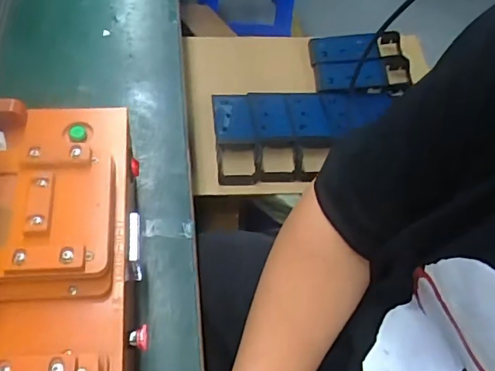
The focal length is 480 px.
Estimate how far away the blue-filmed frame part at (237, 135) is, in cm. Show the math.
Edges: (231, 95), (240, 184)
True span: about 17.9 cm
Apparent span = sqrt((240 - 231)^2 + (184 - 95)^2) = 89 px
Depth = focal length * true span / apparent span = 480 * 17.9 / 89 = 96.5 cm
